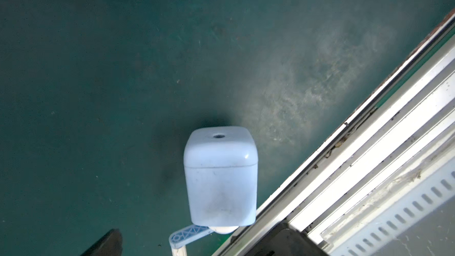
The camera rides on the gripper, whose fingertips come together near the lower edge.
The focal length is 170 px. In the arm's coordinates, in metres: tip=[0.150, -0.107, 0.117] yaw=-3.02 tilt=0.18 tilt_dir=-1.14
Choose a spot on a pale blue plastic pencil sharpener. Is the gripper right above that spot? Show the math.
Pale blue plastic pencil sharpener: at (220, 178)
Going straight down, the gripper lands at: (209, 209)
Error right in the picture ≈ 0.008 m
Error up in the picture ≈ 0.021 m
Picture right, in the arm's axes = (cos(yaw), sin(yaw)) = (cos(-3.02), sin(-3.02)) = (-0.993, -0.121)
Picture up, in the arm's axes = (-sin(yaw), cos(yaw)) = (0.121, -0.993)
Move = error right × picture right + error up × picture up = 0.008 × (-0.993, -0.121) + 0.021 × (0.121, -0.993) = (-0.005, -0.022) m
New position = tip + move = (0.150, -0.107) + (-0.005, -0.022) = (0.145, -0.129) m
Length of the move = √((-0.005)² + (-0.022)²) = 0.023 m
Lined up (within 0.02 m)? 0.023 ≥ 0.02, so no
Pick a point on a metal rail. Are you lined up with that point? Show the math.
Metal rail: at (360, 152)
Going straight down, the gripper lands at: (209, 209)
Error right in the picture ≈ 0.162 m
Error up in the picture ≈ 0.011 m
Picture right, in the arm's axes = (cos(yaw), sin(yaw)) = (cos(-3.02), sin(-3.02)) = (-0.993, -0.121)
Picture up, in the arm's axes = (-sin(yaw), cos(yaw)) = (0.121, -0.993)
Move = error right × picture right + error up × picture up = 0.162 × (-0.993, -0.121) + 0.011 × (0.121, -0.993) = (-0.160, -0.031) m
New position = tip + move = (0.150, -0.107) + (-0.160, -0.031) = (-0.010, -0.138) m
Length of the move = √((-0.160)² + (-0.031)²) = 0.163 m
Lined up (within 0.02 m)? 0.163 ≥ 0.02, so no
